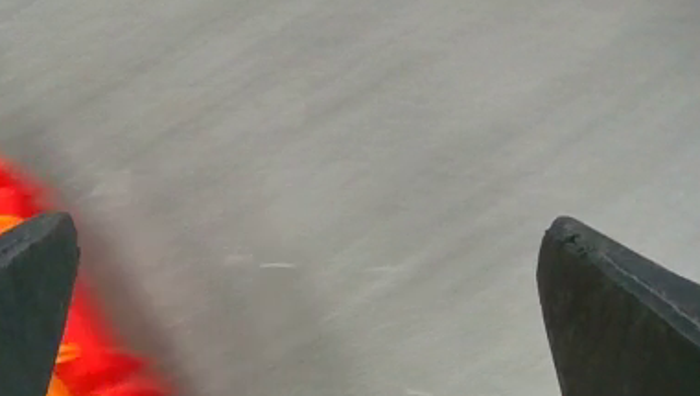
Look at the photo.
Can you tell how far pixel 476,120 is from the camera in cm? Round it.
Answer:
Depth: 37 cm.
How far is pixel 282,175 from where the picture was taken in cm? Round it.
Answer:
Around 37 cm.
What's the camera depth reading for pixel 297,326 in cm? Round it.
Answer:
Maybe 35 cm.
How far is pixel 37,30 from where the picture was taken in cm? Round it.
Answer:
Pixel 37,30 sits about 40 cm away.
